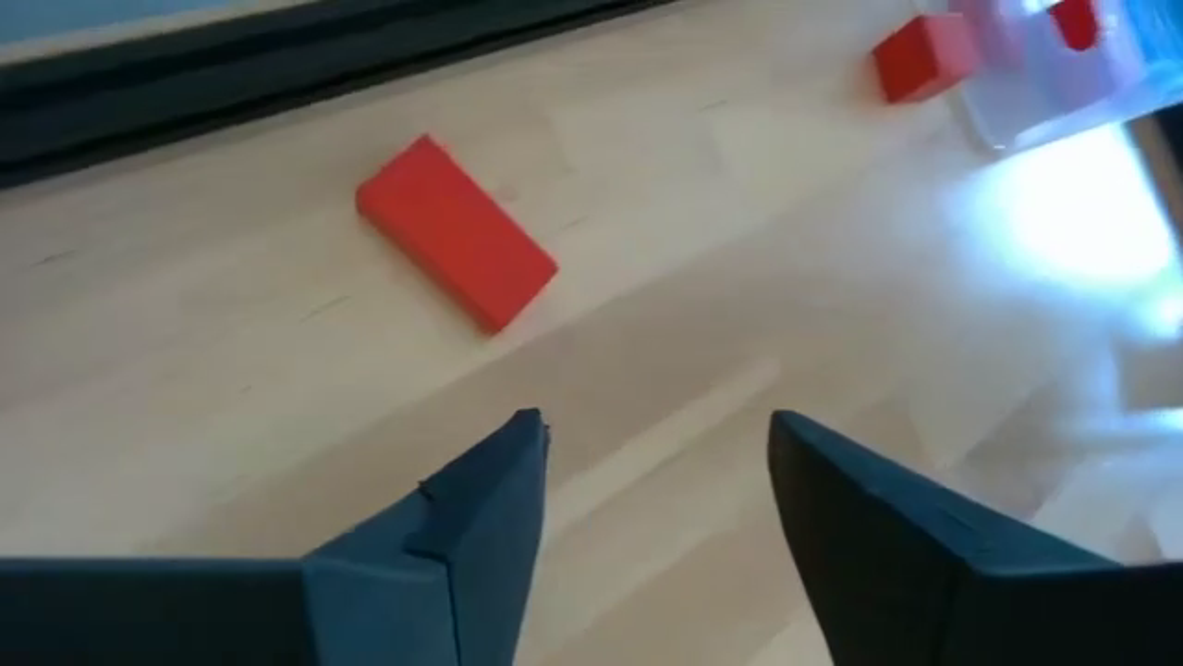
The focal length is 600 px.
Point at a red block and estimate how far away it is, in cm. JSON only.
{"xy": [426, 204], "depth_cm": 18.4}
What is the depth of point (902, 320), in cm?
28.1
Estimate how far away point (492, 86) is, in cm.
21.3
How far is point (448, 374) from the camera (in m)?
0.193
